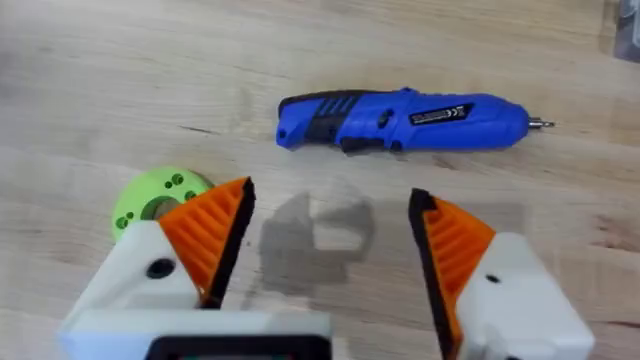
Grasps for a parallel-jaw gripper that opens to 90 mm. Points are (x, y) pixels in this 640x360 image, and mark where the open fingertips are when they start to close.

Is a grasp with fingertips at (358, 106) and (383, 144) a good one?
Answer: No

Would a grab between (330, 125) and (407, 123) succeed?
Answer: No

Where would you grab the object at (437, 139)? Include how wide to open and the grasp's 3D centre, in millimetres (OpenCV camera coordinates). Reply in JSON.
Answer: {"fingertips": [[393, 82], [396, 165]], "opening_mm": 74, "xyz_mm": [60, -44, 313]}

